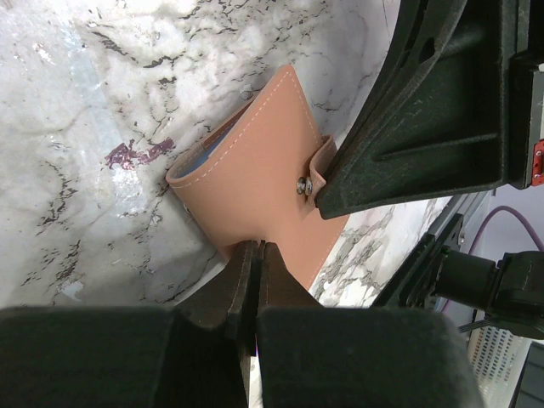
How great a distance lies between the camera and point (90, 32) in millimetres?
97

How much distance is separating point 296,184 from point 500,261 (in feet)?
1.190

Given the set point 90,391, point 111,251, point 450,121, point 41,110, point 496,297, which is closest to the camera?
point 90,391

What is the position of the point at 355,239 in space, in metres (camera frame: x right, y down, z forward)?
(0.062, 0.024, 0.254)

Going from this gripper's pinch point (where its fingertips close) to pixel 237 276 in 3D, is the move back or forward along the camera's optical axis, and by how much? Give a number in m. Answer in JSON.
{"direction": "back", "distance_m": 0.050}

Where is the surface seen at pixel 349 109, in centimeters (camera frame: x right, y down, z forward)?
(4.7, -6.2, 20.9)

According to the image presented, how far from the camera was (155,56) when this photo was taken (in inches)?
4.42

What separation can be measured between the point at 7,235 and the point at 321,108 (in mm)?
153

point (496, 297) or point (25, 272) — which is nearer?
point (25, 272)

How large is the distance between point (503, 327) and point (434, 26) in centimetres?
35.9

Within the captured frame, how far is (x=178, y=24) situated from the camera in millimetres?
116

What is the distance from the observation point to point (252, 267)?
0.109m

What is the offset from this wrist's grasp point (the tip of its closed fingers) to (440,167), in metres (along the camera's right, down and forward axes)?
(0.082, -0.037, 0.001)

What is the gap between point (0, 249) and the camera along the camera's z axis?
0.092m

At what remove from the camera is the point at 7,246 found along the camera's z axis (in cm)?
9.3

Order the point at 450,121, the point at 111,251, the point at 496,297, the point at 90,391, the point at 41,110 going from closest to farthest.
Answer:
the point at 90,391
the point at 41,110
the point at 111,251
the point at 450,121
the point at 496,297

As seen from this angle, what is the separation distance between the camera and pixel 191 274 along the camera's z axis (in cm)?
14.4

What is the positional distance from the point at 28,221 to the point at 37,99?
3.5 cm

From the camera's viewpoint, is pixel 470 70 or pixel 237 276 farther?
pixel 470 70

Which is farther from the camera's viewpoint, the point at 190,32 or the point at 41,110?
the point at 190,32

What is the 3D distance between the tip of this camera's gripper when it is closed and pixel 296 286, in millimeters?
59

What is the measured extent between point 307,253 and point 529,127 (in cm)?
11.1

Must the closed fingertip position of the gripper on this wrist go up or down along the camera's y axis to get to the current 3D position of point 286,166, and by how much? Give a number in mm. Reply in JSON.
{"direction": "up", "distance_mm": 38}

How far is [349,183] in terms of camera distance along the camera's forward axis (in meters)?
0.154

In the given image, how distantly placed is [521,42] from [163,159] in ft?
0.432

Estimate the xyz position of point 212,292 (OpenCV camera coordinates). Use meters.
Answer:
(-0.016, 0.022, 0.087)

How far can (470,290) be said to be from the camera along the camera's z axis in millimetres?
384
